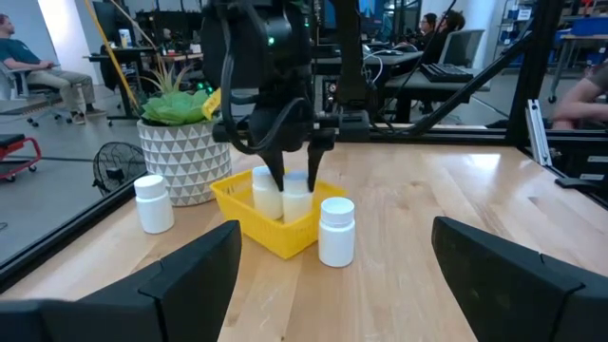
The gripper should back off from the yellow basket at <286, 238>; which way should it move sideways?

right

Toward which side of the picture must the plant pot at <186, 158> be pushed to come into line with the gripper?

right

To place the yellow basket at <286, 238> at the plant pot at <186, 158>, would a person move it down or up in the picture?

up

